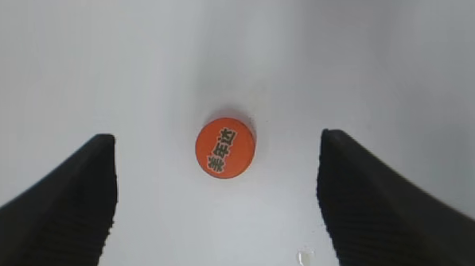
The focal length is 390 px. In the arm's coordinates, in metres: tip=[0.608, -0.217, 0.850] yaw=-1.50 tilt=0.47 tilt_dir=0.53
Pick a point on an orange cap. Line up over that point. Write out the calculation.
Orange cap: pixel (224, 143)
Spot straight below the gripper: (247, 131)
Error right in the image ~ -0.011 m
Error up in the image ~ -0.005 m
Image right, in the arm's axes = (cos(yaw), sin(yaw)) = (cos(-1.50), sin(-1.50)) = (0.071, -0.997)
Image up, in the arm's axes = (-sin(yaw), cos(yaw)) = (0.997, 0.071)
Move = error right * image right + error up * image up = -0.011 * (0.071, -0.997) + (-0.005) * (0.997, 0.071) = (-0.006, 0.011) m
New position = tip + move = (0.608, -0.217) + (-0.006, 0.011) = (0.602, -0.206) m
Distance to move = sqrt((-0.006)**2 + 0.011**2) = 0.013 m
Lined up already (within 0.02 m)? 0.013 < 0.02, so yes
